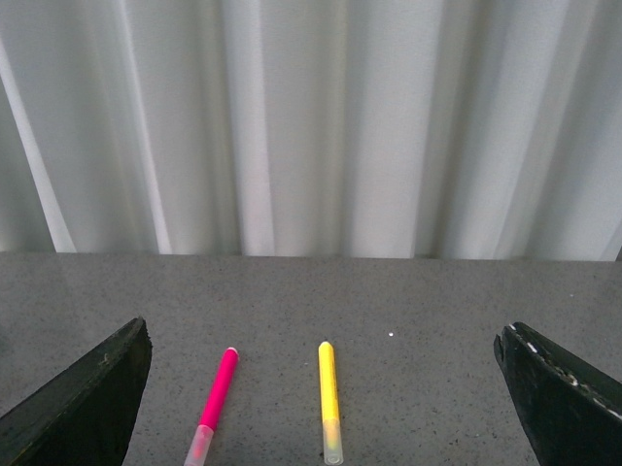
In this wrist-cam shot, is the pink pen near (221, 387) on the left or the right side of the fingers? Should be left.
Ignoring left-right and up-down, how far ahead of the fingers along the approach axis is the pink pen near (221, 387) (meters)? 0.20 m more.
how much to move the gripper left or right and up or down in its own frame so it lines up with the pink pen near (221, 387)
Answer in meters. Go 0.07 m left and 0.26 m down.
